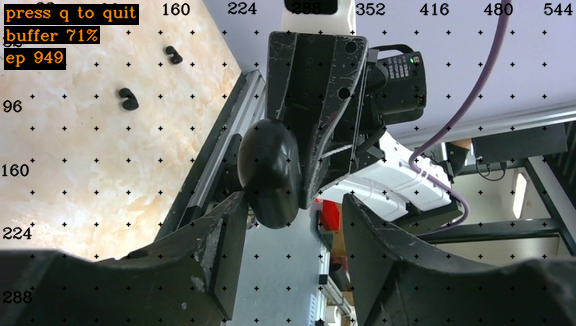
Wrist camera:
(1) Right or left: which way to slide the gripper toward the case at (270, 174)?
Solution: The answer is left.
